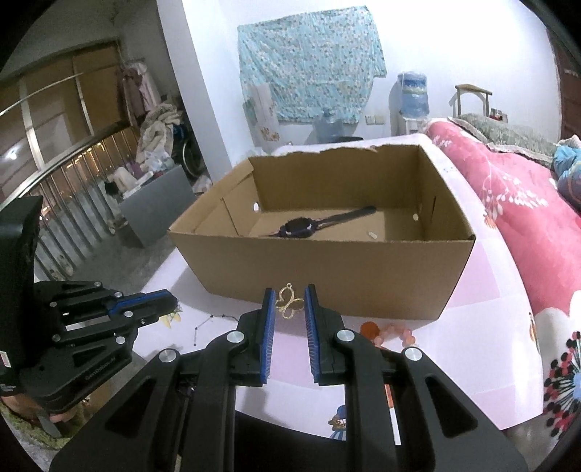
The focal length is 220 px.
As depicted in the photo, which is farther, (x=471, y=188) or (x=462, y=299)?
(x=471, y=188)

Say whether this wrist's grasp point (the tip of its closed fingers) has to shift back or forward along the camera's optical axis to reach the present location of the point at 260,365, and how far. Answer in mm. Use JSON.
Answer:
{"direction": "back", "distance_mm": 60}

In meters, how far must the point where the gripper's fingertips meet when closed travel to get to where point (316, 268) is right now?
0.061

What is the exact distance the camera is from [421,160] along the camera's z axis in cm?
26.7

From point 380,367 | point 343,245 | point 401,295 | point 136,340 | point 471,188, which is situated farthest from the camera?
point 471,188

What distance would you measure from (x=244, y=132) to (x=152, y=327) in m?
2.033

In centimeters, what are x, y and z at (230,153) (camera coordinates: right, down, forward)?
(-49.2, -74.3, 178.4)

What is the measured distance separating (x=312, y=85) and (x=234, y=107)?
0.744 m

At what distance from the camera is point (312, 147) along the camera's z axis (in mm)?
735

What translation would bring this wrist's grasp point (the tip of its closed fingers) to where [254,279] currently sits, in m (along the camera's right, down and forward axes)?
(-0.037, 0.005, 0.102)

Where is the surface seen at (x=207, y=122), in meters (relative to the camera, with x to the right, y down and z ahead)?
(-0.661, -0.973, 1.580)

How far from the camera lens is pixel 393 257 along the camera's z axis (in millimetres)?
150

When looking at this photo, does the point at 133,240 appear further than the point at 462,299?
Yes

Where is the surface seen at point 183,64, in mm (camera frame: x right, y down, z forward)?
(-849, -1426, 1240)

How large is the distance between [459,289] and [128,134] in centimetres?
303.7

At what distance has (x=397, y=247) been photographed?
14.3 cm

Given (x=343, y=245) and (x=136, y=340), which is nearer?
(x=343, y=245)

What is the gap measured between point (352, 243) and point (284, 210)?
0.283 metres

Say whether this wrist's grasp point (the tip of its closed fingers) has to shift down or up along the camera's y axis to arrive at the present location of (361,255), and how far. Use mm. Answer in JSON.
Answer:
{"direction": "up", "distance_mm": 25}

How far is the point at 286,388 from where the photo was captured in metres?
0.180

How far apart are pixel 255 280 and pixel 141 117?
8.058 ft

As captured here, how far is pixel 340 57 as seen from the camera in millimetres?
1418

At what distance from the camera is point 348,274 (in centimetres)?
17.8

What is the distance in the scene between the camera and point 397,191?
0.331 metres

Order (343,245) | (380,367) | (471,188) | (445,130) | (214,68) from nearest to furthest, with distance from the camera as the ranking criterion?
(380,367) < (343,245) < (471,188) < (445,130) < (214,68)

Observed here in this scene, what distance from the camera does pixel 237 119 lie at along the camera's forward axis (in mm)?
1805

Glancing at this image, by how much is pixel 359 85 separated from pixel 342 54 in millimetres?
330
